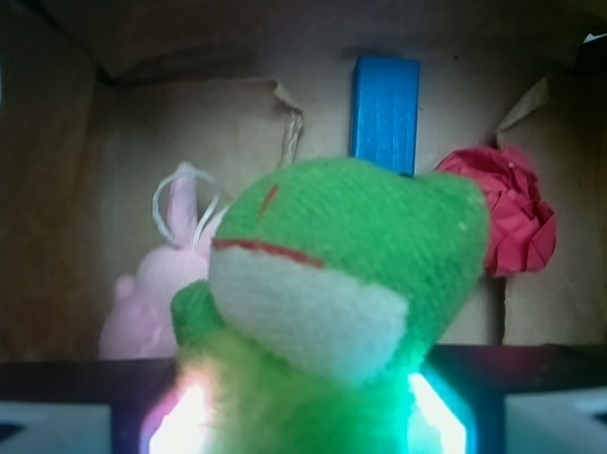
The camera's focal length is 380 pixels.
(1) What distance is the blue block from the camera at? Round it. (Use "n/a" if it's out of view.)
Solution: 0.18 m
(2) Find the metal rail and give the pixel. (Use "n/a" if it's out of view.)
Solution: n/a
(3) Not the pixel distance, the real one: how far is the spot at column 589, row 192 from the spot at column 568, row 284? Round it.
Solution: 0.05 m
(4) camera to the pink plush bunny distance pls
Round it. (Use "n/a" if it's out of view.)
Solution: 0.15 m
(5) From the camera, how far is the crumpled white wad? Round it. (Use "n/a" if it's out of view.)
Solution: n/a
